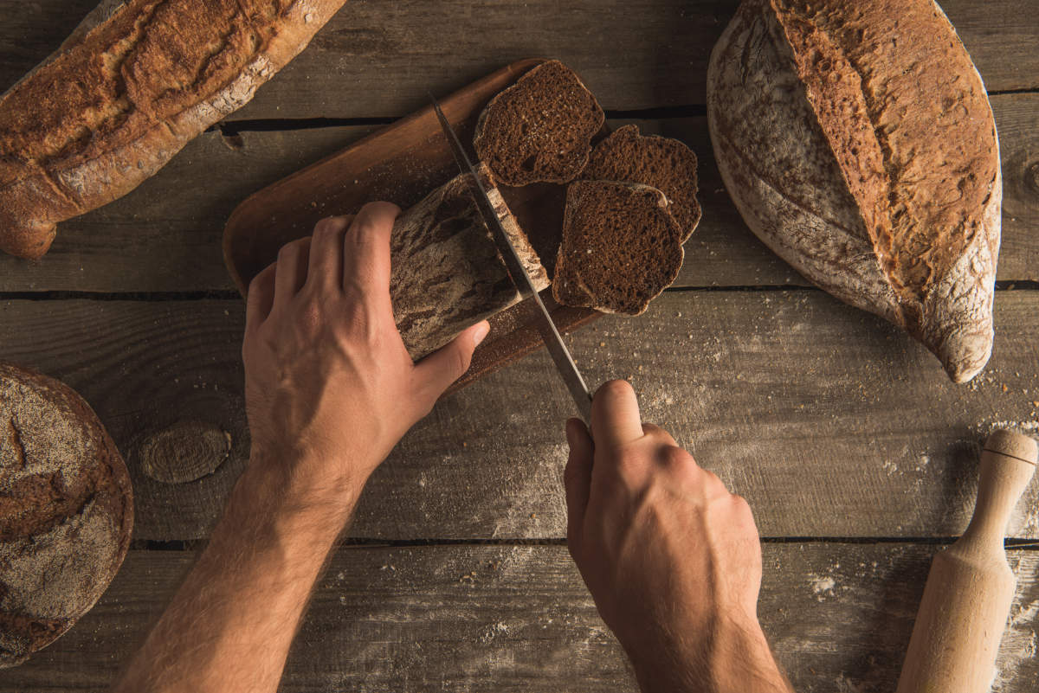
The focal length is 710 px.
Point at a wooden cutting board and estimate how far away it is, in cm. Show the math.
Position in the image: (404, 185)
Opposite edges: (248, 197), (560, 234)
Apparent span = √((560 - 248)² + (234 - 197)²) = 314 px
True span ≈ 20.7 cm
Depth = focal length × true span / apparent span = 710 × 20.7 / 314 = 46.8 cm
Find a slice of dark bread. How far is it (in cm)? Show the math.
Position in the image: (616, 247)
Opposite edges: (596, 309), (635, 183)
Apparent span = √((635 - 596)² + (309 - 183)²) = 132 px
True span ≈ 8.3 cm
Depth = focal length × true span / apparent span = 710 × 8.3 / 132 = 44.6 cm
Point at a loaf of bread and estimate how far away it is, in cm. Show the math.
Position in the image: (452, 266)
Opposite edges: (412, 357), (489, 176)
Apparent span = √((489 - 412)² + (357 - 176)²) = 197 px
True span ≈ 11.5 cm
Depth = focal length × true span / apparent span = 710 × 11.5 / 197 = 41.4 cm
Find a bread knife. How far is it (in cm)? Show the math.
Position in the image: (519, 275)
Opposite edges: (432, 98), (588, 421)
Apparent span = √((588 - 432)² + (421 - 98)²) = 359 px
True span ≈ 20.5 cm
Depth = focal length × true span / apparent span = 710 × 20.5 / 359 = 40.5 cm
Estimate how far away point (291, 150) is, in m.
0.480
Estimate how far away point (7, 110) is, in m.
0.415
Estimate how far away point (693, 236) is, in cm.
48.0
